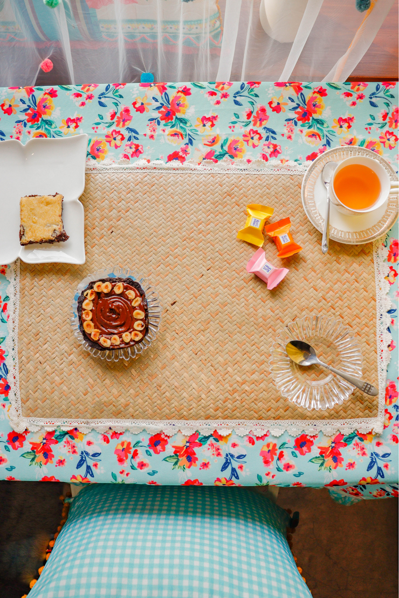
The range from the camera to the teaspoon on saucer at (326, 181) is 62 centimeters.
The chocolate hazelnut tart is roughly 10 centimeters across.
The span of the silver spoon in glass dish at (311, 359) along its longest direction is 15 centimeters.
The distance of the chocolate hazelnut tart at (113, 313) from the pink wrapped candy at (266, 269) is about 22 centimeters.
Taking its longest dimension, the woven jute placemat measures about 53 centimeters.
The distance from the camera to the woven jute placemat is 62 centimeters.
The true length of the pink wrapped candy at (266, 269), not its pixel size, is 5 centimeters.
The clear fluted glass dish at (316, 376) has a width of 13 centimeters.
